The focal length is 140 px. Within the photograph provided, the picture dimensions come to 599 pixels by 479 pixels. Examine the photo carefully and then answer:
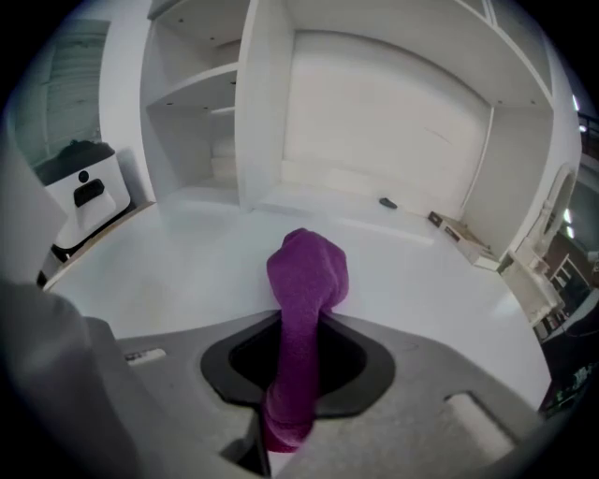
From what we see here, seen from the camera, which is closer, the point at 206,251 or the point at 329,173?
the point at 206,251

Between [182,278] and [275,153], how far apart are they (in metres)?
0.339

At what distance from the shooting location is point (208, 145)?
375 millimetres

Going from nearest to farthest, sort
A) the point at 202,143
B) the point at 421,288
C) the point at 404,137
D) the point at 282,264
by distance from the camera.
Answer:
the point at 282,264 → the point at 421,288 → the point at 404,137 → the point at 202,143

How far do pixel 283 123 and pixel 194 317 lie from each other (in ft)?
1.458

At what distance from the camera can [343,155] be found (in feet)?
1.202

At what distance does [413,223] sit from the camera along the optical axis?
29.6 cm

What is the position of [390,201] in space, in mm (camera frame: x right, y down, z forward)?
(254, -110, 361)

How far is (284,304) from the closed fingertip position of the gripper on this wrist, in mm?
12

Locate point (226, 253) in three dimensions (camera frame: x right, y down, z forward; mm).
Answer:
(-98, 17, 171)

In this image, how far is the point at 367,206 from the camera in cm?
33.2

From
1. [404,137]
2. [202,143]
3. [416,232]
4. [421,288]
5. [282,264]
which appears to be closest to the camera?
[282,264]

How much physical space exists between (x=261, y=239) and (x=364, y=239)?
16.6cm

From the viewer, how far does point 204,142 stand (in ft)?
1.167

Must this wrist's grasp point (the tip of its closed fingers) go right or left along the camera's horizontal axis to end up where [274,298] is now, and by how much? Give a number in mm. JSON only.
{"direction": "left", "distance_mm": 19}

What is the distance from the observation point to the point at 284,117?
31.7cm

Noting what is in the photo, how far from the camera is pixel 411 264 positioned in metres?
0.191

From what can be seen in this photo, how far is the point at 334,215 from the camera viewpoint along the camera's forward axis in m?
0.262

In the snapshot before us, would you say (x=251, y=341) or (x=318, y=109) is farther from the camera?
(x=318, y=109)

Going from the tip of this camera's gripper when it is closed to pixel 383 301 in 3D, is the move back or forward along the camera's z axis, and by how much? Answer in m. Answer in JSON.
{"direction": "forward", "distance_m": 0.031}

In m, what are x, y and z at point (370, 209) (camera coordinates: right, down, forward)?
(0.164, -0.074, 0.318)

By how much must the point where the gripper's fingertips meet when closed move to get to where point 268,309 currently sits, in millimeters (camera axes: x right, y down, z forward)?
(-24, 11, 16)

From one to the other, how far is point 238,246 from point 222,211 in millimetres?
117

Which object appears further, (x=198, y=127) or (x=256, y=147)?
(x=198, y=127)

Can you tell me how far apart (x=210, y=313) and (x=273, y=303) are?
0.060 meters

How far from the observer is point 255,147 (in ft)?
0.744

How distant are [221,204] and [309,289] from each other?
0.252 m
